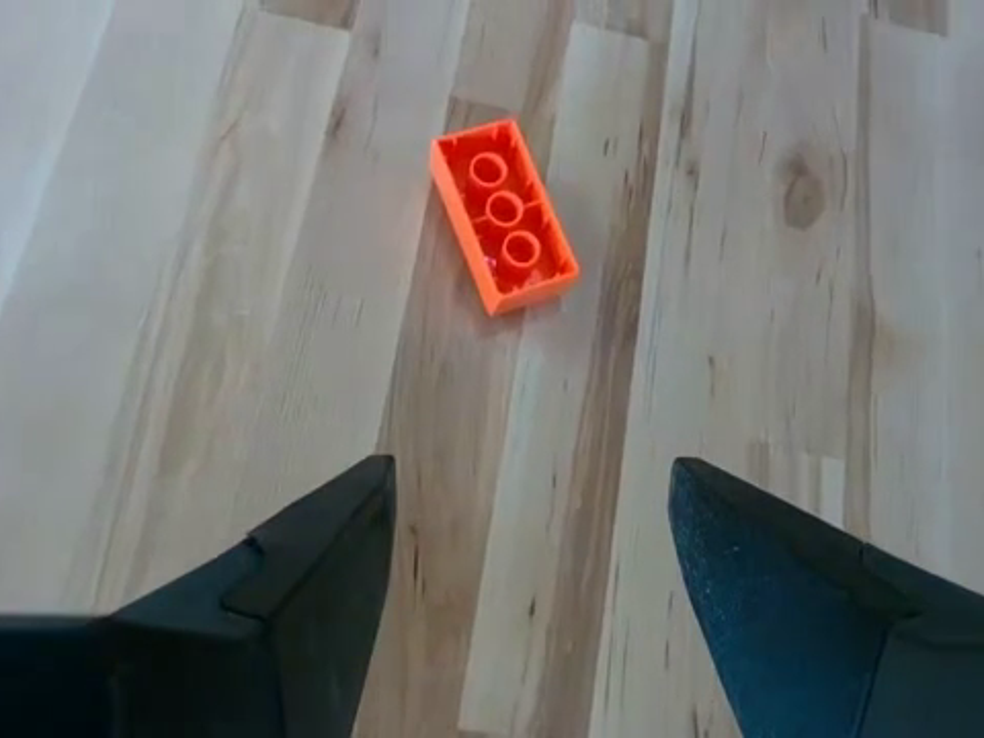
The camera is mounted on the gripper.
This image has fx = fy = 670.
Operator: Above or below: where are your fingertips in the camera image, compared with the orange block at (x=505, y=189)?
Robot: below
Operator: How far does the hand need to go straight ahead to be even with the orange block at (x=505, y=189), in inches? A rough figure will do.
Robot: 6
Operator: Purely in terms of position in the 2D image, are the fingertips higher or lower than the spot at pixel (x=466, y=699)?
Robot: higher
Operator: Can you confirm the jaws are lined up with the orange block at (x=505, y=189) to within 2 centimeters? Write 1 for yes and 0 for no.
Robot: 0
